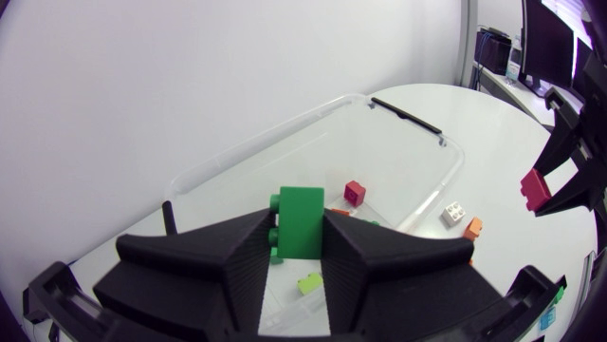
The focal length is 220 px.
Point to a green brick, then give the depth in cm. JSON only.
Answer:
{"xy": [299, 220], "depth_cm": 9.4}

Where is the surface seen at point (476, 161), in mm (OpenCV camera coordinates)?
(422, 14, 367)

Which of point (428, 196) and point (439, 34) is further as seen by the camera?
point (439, 34)

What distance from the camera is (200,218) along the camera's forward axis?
23.8 centimetres

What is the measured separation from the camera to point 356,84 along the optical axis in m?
0.632

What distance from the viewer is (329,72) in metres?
0.552

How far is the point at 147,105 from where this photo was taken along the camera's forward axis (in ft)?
1.081

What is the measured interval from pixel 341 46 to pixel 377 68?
0.648ft

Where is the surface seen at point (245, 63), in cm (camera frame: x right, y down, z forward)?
(-10.3, -19.1, 41.1)

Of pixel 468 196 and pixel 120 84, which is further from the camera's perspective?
pixel 468 196

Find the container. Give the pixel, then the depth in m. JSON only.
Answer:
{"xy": [285, 126], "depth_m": 0.260}

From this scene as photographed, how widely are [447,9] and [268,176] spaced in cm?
131.6

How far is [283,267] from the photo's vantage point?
0.292m

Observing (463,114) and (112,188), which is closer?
(112,188)

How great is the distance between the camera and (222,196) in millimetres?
248

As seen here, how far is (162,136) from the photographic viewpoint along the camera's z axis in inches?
14.77

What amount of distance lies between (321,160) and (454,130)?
0.421 metres

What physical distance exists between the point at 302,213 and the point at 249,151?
165mm

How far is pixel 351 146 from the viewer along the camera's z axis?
33.1cm
